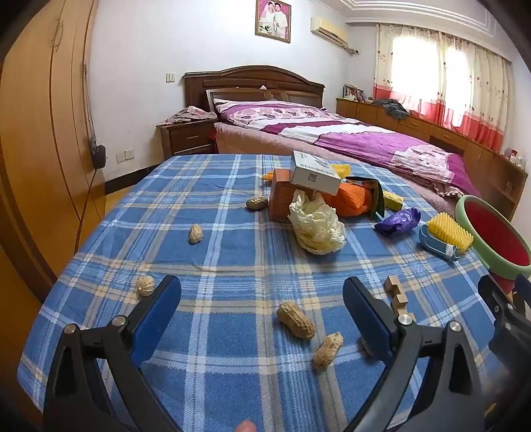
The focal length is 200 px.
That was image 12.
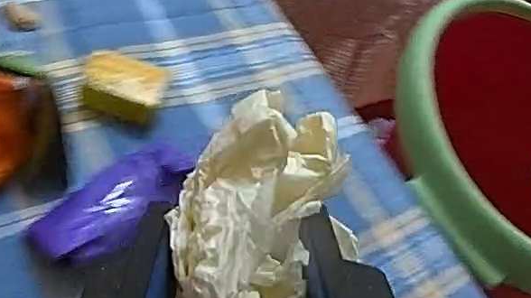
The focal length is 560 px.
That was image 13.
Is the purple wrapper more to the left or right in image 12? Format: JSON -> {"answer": "right"}
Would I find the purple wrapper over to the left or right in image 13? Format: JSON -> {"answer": "left"}
